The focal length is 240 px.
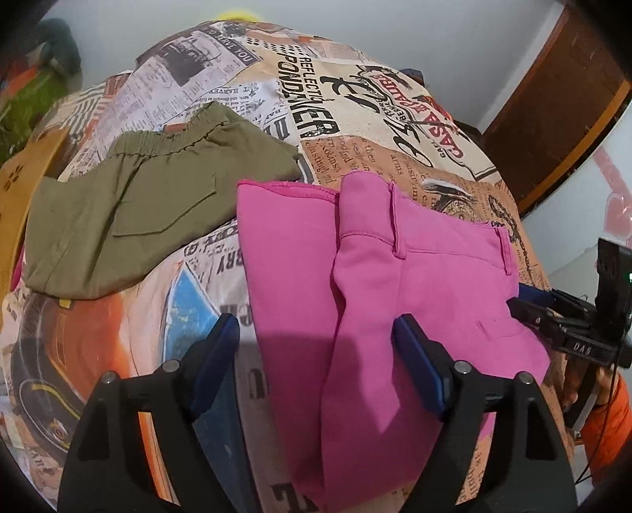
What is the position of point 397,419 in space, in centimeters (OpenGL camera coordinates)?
(3.3, -6.8, -7.8)

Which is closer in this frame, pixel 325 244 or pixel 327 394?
pixel 327 394

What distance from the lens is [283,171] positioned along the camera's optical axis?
7.51 inches

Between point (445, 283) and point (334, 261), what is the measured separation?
71mm

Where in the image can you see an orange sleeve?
(608, 426)

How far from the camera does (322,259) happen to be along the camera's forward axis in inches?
4.87

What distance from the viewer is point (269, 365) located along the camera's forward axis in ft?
0.31

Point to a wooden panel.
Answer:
[16,205]

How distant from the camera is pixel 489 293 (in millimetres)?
150

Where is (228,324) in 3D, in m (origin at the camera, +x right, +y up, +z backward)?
(-0.037, -0.029, -0.093)

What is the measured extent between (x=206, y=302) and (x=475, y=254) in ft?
0.62

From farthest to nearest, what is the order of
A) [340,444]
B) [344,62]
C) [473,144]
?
[344,62] → [473,144] → [340,444]

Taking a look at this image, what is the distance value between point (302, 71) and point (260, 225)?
397mm

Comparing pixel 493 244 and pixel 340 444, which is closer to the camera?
pixel 340 444

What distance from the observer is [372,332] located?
99 mm

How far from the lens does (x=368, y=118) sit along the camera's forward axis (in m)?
0.27

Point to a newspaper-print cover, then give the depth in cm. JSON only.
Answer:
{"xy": [324, 118], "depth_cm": 23.0}

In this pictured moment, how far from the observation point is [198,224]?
0.596 ft

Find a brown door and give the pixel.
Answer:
(553, 118)

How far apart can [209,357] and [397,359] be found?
0.08 m

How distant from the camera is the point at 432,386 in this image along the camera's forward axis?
6.5 centimetres
